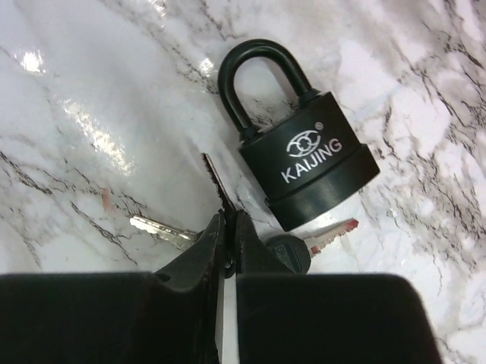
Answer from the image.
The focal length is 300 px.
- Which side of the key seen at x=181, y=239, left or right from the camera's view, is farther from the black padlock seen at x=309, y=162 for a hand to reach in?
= left
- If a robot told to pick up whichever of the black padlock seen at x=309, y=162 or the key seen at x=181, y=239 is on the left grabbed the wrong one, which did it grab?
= the black padlock
